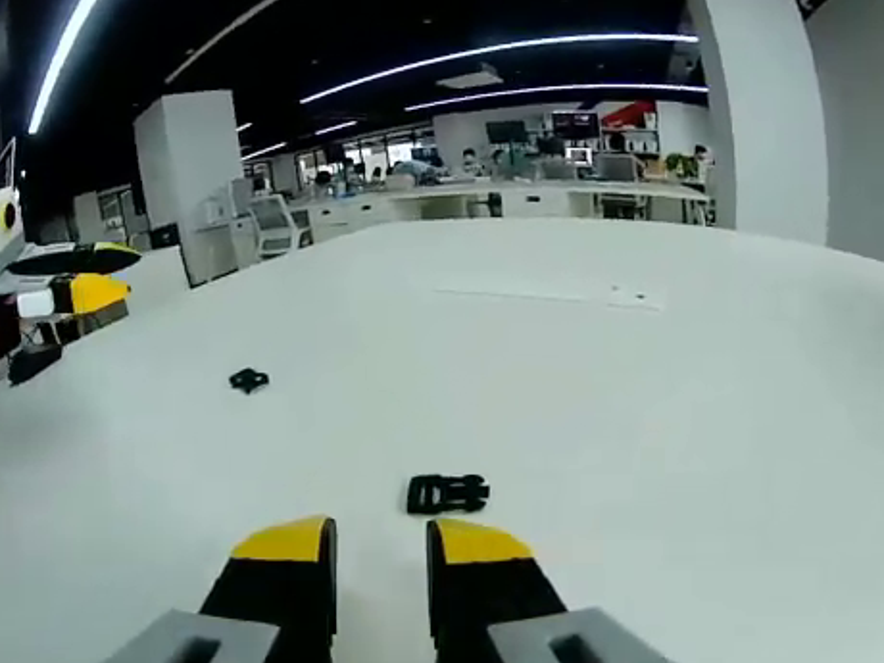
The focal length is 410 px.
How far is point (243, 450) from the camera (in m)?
0.258
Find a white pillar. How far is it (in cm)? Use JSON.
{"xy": [189, 162], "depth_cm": 386.1}
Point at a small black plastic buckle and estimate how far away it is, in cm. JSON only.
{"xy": [433, 494], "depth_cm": 19.4}
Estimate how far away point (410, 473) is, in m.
0.223
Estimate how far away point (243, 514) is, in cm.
19.9
